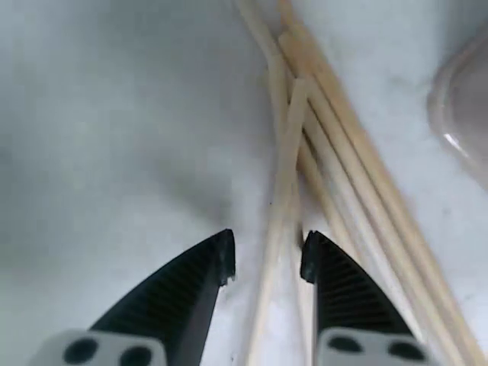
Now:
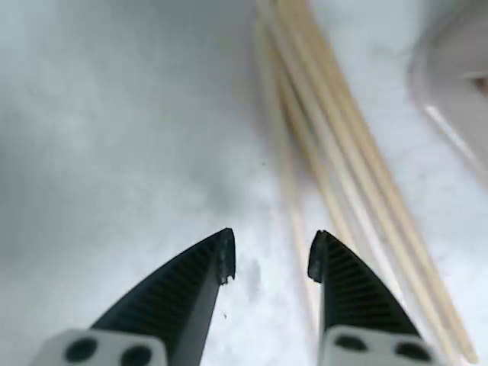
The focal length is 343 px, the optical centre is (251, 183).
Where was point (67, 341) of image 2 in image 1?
on the gripper
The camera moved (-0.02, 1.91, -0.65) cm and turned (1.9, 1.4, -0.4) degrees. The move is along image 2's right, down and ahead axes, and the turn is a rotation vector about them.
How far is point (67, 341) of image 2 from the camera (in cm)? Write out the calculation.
Match in image 1: it moves with the camera, so can't triangulate
Estimated depth ≈ 7.5 cm
